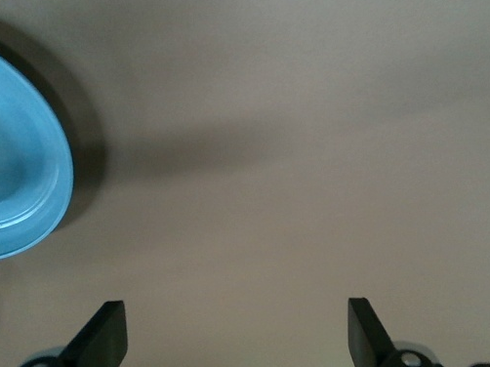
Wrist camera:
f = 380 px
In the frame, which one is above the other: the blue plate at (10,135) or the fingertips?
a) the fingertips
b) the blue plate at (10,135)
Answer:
b
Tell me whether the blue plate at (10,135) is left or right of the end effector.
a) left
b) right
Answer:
a
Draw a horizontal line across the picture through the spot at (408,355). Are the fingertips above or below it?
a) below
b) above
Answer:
b
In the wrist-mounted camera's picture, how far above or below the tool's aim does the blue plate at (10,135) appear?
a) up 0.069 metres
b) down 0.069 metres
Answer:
a
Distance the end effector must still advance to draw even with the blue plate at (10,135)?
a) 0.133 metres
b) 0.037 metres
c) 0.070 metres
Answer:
a
